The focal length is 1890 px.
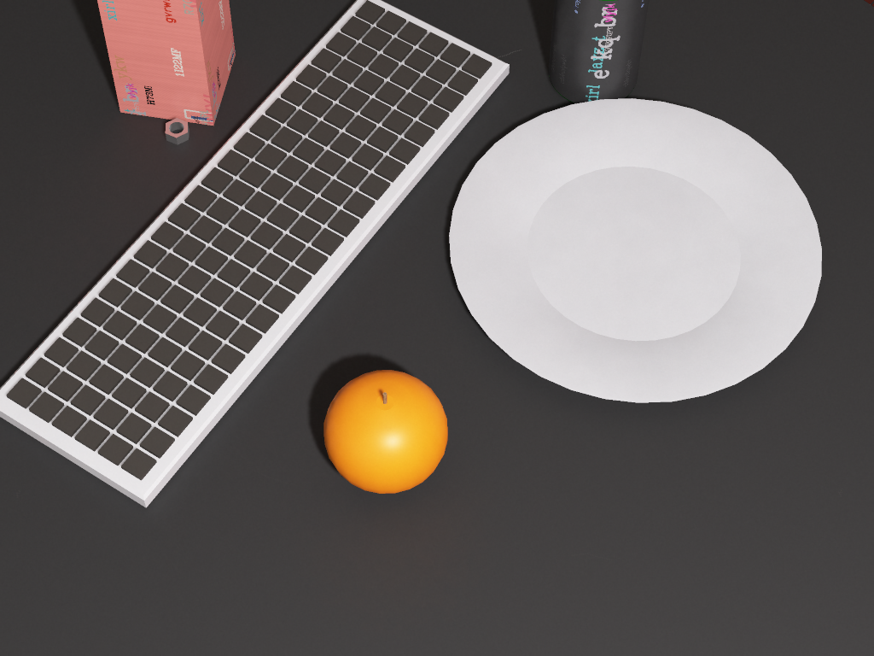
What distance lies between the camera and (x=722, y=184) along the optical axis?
1339mm

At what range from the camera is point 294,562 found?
1185mm

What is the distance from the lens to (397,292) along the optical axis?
51.03 inches

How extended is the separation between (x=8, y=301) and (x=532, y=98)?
1.330ft

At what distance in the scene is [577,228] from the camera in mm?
1322

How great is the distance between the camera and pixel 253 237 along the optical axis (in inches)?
51.16

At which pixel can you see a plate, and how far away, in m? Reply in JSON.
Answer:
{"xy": [635, 250], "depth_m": 1.312}

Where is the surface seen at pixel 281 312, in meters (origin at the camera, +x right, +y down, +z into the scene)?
(-0.105, -0.011, 1.267)

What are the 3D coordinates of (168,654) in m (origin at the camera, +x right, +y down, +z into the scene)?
(-0.163, 0.199, 1.150)

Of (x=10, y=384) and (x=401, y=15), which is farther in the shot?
(x=401, y=15)

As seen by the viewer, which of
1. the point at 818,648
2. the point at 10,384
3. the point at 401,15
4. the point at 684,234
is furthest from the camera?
the point at 401,15

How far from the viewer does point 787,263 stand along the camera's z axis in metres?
1.298

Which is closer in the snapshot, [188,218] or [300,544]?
[300,544]

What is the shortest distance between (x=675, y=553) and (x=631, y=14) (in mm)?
377

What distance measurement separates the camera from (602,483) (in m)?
1.217

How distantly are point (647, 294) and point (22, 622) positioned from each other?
0.467 m

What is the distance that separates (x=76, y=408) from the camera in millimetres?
1228

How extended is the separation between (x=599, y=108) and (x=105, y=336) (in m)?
0.393
